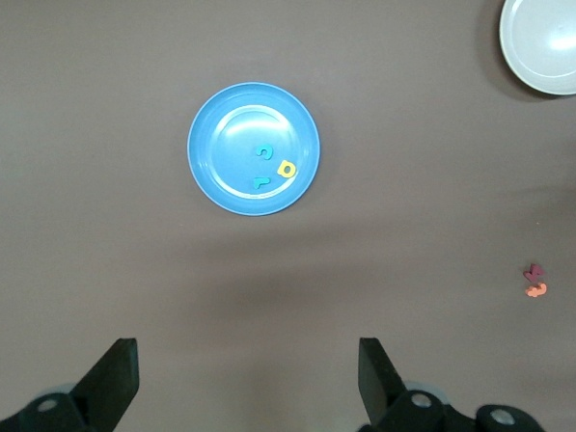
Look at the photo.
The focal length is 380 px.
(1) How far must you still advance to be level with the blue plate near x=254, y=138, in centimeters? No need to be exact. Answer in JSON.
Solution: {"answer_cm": 42}
